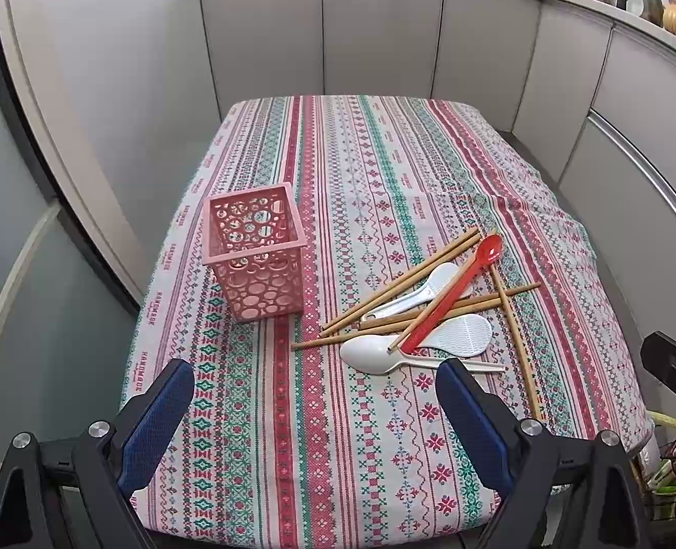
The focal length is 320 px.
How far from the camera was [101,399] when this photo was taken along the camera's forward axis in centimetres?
29.4

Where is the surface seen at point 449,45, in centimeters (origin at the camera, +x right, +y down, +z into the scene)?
(41.1, -80.7, 85.1)

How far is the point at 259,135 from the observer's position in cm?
52.5

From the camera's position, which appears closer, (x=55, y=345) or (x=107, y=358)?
(x=55, y=345)

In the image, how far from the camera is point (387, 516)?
0.627 feet

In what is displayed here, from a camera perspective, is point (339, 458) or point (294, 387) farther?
point (294, 387)

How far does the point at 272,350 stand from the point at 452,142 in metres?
0.496

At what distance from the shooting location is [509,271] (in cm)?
34.7

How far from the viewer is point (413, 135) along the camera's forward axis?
1.780ft

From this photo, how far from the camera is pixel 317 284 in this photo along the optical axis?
326mm

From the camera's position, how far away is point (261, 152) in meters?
0.489

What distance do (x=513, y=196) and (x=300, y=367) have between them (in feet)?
1.351

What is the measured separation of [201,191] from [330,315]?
271 millimetres

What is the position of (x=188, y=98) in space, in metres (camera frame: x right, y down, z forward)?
(-0.433, -0.525, 0.756)

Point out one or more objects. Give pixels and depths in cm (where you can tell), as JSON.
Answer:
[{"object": "white rice paddle", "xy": [463, 335], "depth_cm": 29.2}, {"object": "striped tablecloth", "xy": [368, 175], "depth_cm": 45.5}, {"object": "red spoon", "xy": [452, 299], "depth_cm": 30.4}, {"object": "white spoon", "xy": [370, 353], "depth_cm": 26.7}, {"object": "pink holder", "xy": [255, 248]}]

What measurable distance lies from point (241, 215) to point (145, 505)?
28.0cm

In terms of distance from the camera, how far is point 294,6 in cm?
73.7

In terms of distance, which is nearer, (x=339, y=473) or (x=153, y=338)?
(x=339, y=473)
